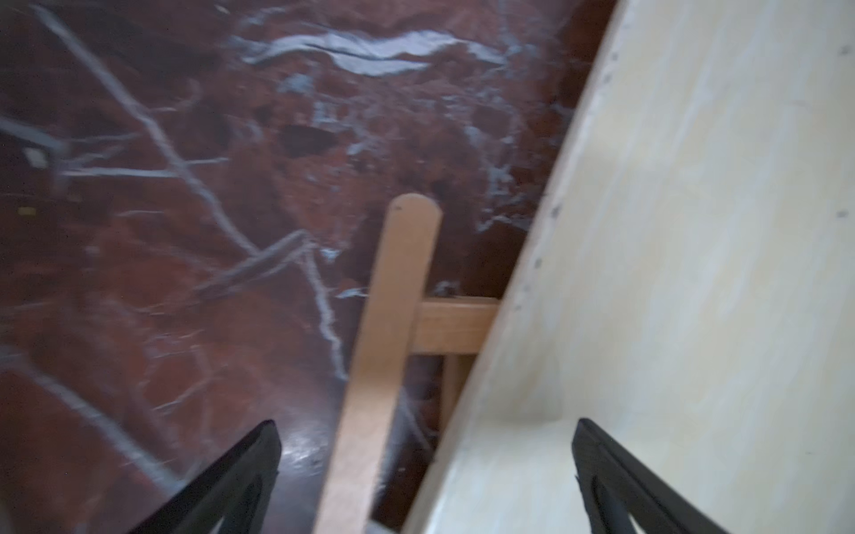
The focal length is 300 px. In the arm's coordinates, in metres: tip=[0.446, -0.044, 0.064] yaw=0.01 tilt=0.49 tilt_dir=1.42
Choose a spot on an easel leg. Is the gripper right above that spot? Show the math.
Easel leg: at (384, 346)
Where the gripper would land: (416, 378)
Offset right in the image ≈ -0.014 m
Offset up in the image ≈ 0.023 m
Image right, in the arm's axes = (cos(yaw), sin(yaw)) = (cos(0.01), sin(0.01)) = (1.000, 0.010)
Image up, in the arm's axes = (-sin(yaw), cos(yaw)) = (-0.010, 1.000)
Move = offset right * image right + offset up * image up = -0.014 * (1.000, 0.010) + 0.023 * (-0.010, 1.000) = (-0.014, 0.023) m
New position = tip + move = (0.446, -0.044) + (-0.014, 0.023) = (0.432, -0.021) m
Distance to move = sqrt((-0.014)^2 + 0.023^2) = 0.027 m
Lined up (within 0.02 m)? 0.027 >= 0.02, so no
